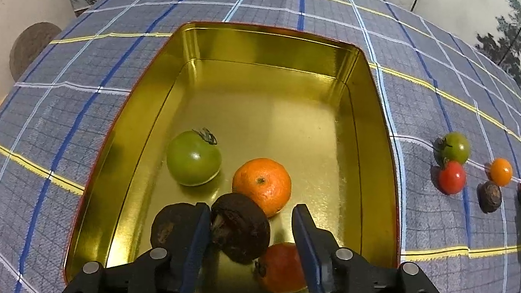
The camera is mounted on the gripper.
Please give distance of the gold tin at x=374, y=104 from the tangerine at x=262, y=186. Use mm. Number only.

105

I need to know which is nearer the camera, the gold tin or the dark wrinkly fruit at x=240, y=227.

dark wrinkly fruit

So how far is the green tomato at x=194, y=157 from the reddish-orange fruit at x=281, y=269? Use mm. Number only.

84

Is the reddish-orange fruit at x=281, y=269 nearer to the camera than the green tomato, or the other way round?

reddish-orange fruit

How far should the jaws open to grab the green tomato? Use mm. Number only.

36

